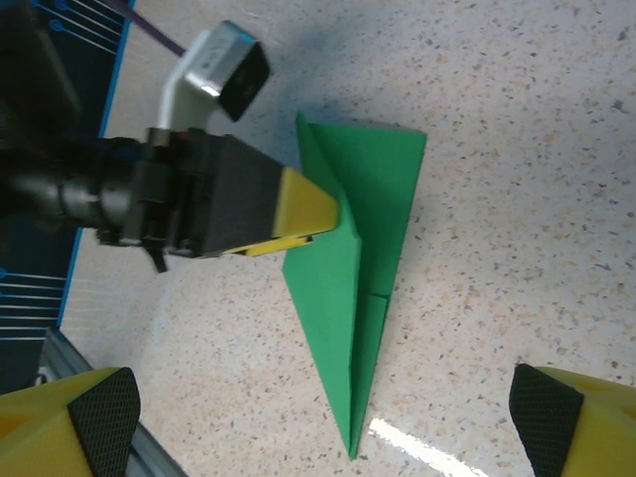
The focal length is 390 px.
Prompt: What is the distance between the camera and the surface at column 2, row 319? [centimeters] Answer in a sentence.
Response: From the lens, the surface at column 2, row 319 is about 65.2 centimeters away.

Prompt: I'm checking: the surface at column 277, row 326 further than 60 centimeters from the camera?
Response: No

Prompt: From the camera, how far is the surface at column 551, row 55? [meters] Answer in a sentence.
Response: The range from the camera to the surface at column 551, row 55 is 0.183 meters.

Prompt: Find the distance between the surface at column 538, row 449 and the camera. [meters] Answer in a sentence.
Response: The surface at column 538, row 449 appears at a camera distance of 0.084 meters.

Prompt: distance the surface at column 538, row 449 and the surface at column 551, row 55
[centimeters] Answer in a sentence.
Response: The vector from the surface at column 538, row 449 to the surface at column 551, row 55 has a length of 17.8 centimeters.

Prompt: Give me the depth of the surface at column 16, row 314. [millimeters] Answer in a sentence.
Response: Seen from the camera, the surface at column 16, row 314 lies at a depth of 664 millimeters.

